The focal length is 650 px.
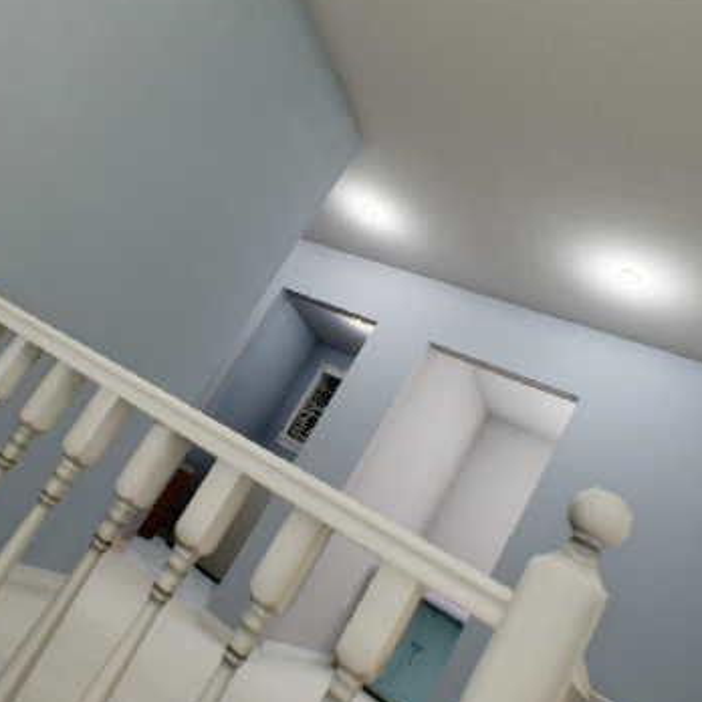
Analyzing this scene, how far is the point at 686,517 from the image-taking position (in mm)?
3231

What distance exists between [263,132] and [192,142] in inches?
15.5

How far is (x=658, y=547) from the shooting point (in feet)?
10.5

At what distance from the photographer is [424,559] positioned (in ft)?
2.31

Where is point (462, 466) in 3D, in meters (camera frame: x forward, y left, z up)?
(5.93, -0.95, -1.03)

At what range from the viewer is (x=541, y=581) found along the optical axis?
661 mm

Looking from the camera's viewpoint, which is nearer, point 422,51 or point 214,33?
point 214,33

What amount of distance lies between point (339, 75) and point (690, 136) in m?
1.40

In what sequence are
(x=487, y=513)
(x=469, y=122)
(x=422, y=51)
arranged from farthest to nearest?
1. (x=487, y=513)
2. (x=469, y=122)
3. (x=422, y=51)

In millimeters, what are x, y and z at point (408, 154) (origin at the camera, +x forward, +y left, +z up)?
(3153, -257, 947)

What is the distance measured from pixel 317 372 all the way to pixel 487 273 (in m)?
3.29

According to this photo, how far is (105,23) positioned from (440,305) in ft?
8.80

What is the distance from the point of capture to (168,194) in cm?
233

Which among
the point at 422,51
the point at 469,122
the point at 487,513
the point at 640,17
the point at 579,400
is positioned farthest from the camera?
the point at 487,513

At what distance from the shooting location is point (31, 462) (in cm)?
221

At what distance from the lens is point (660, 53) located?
6.82ft

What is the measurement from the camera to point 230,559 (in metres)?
5.34

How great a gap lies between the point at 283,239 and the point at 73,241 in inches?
44.6

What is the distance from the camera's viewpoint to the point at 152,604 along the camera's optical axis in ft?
2.60

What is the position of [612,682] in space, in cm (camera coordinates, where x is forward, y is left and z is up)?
(301, -111, -144)

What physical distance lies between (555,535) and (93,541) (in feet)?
9.50

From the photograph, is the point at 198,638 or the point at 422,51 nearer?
the point at 422,51

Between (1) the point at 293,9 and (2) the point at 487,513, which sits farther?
(2) the point at 487,513
